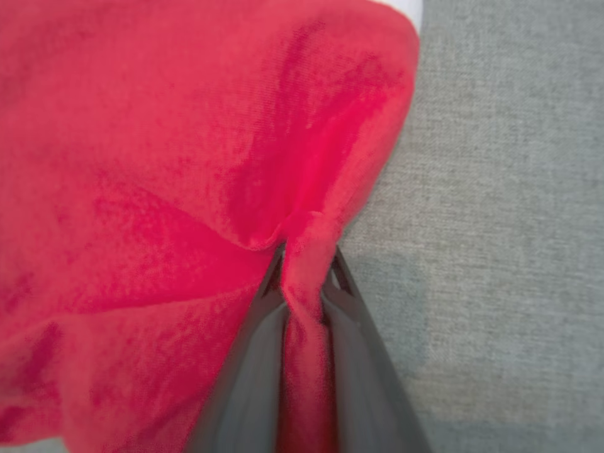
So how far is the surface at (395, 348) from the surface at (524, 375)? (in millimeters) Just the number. 40
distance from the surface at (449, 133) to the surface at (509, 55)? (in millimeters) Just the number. 39
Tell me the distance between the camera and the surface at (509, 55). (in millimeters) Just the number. 113
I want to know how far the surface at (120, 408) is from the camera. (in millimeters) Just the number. 94
